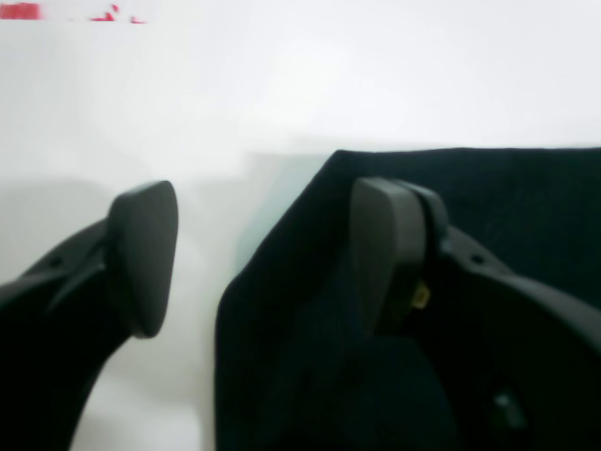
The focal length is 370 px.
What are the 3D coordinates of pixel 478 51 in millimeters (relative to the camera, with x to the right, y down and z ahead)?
(67, -66, 144)

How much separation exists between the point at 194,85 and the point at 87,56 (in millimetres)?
50

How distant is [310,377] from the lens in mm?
117

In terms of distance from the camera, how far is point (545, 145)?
14.0cm

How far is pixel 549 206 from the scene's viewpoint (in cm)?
14.2

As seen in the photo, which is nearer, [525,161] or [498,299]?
[498,299]

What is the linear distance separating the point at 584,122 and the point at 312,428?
146 millimetres

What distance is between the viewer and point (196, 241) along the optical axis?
13.6 centimetres

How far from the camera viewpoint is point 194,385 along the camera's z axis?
0.428 feet

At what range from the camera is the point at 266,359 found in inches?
4.55

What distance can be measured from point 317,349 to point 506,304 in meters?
0.061

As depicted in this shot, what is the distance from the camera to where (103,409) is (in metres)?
0.130

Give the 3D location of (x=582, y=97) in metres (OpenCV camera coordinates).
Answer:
(0.102, -0.047, 0.140)

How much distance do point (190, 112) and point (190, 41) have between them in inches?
1.24

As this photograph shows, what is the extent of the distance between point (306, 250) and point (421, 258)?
46 mm

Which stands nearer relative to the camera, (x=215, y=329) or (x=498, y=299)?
(x=498, y=299)

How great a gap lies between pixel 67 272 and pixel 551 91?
167 millimetres

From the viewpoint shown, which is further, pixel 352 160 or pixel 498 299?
pixel 352 160

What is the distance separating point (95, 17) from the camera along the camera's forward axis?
0.151 meters

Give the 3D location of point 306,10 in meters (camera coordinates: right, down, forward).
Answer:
(0.002, -0.087, 0.148)

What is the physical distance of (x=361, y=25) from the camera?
14.6 cm
